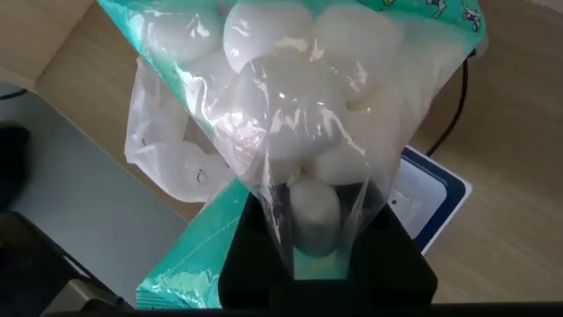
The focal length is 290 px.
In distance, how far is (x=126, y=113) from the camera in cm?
45.8

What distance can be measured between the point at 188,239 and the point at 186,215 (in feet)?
0.937

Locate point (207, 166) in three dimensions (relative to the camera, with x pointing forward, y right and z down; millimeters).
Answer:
(356, -91, 12)

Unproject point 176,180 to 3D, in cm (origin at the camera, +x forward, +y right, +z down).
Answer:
(32.0, -11.7, 2.7)

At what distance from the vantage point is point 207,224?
0.384 ft

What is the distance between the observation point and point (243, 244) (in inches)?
3.16

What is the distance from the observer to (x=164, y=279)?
11.2 centimetres

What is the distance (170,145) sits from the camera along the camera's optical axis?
33.4 centimetres

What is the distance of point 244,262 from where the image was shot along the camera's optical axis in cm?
7.5

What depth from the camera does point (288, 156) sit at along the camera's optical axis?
7.4 cm

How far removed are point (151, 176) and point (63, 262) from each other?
297 mm

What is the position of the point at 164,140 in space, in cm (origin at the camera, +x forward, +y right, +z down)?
(33.3, -13.6, -1.9)

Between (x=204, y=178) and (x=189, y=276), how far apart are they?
0.789 ft

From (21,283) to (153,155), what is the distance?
15.02 inches

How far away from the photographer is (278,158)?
0.244ft

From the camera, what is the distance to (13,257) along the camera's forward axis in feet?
1.581
